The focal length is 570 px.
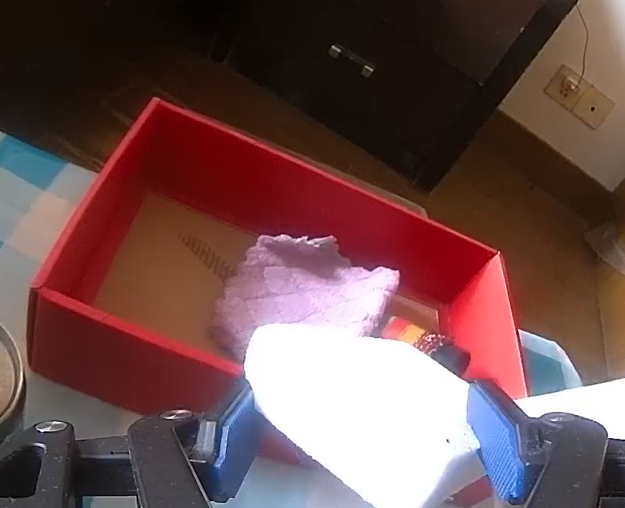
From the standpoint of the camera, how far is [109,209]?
33.0 centimetres

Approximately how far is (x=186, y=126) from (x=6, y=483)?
0.318 metres

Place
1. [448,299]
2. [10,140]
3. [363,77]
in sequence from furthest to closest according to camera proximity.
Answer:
[363,77] > [448,299] > [10,140]

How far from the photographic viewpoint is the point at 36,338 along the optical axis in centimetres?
25.4

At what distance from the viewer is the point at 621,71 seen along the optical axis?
3.876ft

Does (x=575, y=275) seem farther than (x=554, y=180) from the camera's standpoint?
No

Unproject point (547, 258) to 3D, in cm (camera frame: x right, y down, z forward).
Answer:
(50.8, 1.0, 117.6)

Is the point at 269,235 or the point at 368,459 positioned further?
the point at 269,235

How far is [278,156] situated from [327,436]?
0.286 m

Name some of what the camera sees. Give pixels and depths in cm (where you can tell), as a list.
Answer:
- white foam block (358, 416)
- red box (190, 331)
- lilac knitted cloth (305, 289): 38.9 cm

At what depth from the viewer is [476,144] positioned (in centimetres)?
136.1

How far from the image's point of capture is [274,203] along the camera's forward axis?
0.407m

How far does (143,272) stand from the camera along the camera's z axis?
1.159ft

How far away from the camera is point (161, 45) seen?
105.4 cm

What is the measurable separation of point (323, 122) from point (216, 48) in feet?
0.863

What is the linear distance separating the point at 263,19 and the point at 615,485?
3.482 feet

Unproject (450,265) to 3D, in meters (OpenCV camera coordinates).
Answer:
(0.105, 0.009, 0.432)

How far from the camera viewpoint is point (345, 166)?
105.5 centimetres
